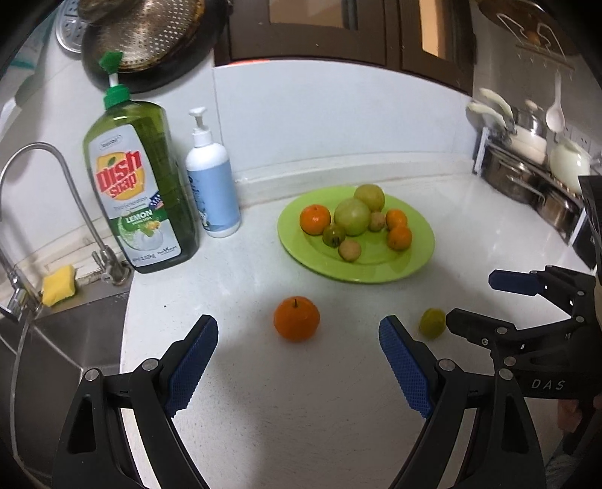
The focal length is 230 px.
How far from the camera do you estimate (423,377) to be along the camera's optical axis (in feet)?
0.21

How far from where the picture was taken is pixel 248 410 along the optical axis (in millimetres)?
155

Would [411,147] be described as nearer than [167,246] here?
No

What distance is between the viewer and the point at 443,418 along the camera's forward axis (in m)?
0.04

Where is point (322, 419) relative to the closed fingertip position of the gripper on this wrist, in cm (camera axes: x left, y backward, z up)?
(-1.9, -1.8, -9.4)

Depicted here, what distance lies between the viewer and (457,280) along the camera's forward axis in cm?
24.7

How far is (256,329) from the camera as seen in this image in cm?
21.6

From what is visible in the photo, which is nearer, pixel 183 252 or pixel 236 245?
pixel 183 252

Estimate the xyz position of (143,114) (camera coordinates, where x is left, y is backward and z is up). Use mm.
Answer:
(166, -172, 151)

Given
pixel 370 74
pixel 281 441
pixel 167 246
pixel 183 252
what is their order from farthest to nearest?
1. pixel 370 74
2. pixel 183 252
3. pixel 167 246
4. pixel 281 441

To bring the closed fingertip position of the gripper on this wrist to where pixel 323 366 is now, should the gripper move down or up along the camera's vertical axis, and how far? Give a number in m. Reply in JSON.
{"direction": "down", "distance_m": 0.062}

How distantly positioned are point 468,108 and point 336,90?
44.3cm

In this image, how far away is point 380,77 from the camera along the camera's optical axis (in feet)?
1.06

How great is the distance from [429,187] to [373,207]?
0.24 meters

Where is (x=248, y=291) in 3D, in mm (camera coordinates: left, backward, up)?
(56, -253, -40)

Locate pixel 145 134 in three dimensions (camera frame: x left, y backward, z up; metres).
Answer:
(0.160, -0.179, 0.128)

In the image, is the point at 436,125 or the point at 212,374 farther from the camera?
the point at 436,125

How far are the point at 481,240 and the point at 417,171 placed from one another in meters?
0.25

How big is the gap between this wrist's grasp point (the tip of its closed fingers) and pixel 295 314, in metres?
0.06

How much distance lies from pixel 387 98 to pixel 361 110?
0.07 metres

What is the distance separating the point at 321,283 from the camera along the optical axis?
25.7 centimetres

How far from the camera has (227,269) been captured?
0.28 m

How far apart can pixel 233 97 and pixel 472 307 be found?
0.44 metres

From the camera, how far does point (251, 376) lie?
7.04 inches

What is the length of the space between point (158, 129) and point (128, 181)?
66 millimetres

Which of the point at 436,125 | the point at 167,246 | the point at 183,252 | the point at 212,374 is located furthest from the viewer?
the point at 436,125

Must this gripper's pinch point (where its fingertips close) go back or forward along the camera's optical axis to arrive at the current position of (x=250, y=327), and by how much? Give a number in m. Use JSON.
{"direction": "forward", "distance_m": 0.088}
